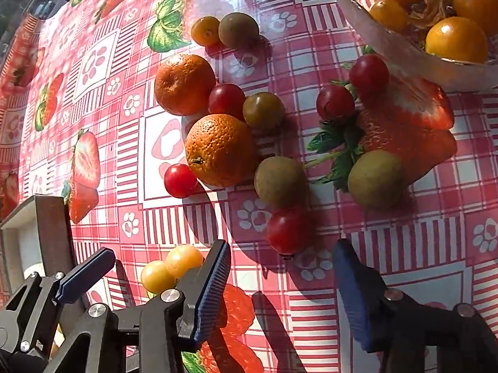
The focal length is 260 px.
Measured from the camera, the red cherry tomato is 5 inches away.
A gripper closing on the red cherry tomato needs an opening of about 1 inch.
